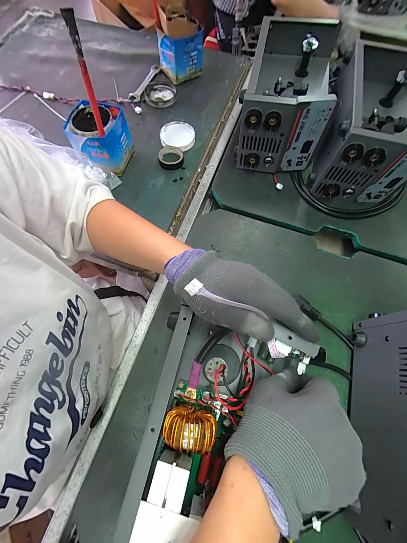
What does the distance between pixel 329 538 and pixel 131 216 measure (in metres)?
0.522

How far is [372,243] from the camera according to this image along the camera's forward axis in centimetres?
48.4

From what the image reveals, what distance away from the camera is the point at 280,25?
49.7cm

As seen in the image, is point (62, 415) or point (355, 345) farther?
point (355, 345)

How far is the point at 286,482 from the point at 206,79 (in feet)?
2.853

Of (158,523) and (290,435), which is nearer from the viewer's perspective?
(290,435)

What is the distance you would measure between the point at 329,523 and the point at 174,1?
1053mm

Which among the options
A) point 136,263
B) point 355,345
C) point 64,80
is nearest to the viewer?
point 136,263

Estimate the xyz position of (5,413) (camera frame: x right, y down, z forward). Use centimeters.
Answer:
(-16.5, 11.8, 19.0)

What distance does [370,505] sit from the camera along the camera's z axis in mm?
289

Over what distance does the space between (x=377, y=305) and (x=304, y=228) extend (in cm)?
20.2

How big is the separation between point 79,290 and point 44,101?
0.626m

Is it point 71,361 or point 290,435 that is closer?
point 290,435

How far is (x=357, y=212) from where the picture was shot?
505 millimetres

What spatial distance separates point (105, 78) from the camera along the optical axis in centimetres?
64.0

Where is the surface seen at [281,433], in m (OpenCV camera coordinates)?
(0.060, 0.125, 0.177)

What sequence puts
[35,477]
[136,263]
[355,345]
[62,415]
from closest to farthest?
[35,477] → [62,415] → [136,263] → [355,345]

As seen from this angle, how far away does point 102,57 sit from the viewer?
0.664 metres

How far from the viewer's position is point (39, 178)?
0.848 feet

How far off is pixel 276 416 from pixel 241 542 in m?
0.077

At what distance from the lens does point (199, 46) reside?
0.593 meters

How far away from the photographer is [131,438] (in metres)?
0.353

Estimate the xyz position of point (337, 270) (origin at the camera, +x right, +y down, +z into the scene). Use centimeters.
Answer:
(26.8, -0.1, 45.8)
